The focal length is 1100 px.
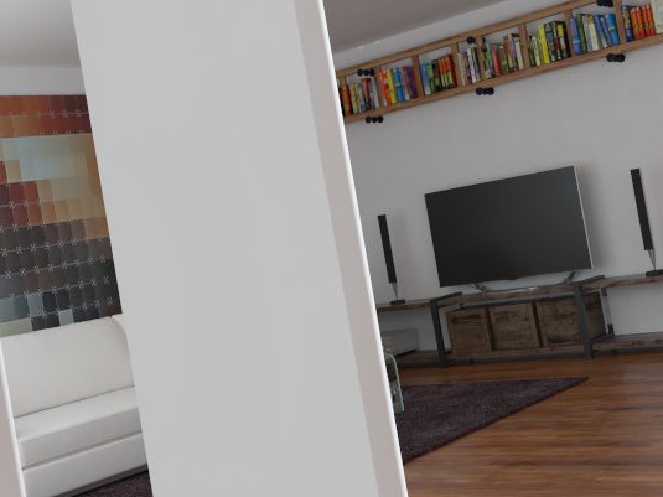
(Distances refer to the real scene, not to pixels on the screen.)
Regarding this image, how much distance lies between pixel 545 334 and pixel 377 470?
5.18 m

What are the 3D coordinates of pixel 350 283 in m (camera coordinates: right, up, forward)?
(0.04, -0.08, 2.54)

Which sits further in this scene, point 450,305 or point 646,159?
point 450,305

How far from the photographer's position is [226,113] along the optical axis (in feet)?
8.82

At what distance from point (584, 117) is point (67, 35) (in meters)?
3.46

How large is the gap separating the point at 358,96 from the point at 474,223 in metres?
1.39

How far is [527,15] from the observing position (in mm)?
7476

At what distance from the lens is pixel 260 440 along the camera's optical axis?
2742 mm

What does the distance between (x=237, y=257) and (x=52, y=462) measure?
9.68ft

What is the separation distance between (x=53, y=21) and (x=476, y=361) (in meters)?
3.91

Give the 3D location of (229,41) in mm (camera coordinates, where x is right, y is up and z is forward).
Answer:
(-247, 503, 2652)

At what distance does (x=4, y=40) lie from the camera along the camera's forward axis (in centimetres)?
625

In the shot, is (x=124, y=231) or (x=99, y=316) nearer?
(x=124, y=231)

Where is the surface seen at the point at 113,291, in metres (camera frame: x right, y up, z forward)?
(-1.49, -0.29, 7.46)

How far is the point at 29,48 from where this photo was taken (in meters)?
6.59

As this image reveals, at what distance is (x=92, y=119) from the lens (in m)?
3.01

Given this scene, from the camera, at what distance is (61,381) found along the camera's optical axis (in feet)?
19.7

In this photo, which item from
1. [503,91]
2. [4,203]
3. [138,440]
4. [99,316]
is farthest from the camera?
[503,91]

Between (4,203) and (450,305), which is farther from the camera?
(450,305)

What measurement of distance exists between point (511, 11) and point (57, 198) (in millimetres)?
3389

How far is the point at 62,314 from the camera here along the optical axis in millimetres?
7124

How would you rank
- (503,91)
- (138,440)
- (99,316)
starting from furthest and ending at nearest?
(503,91)
(99,316)
(138,440)

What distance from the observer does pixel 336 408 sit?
2575mm
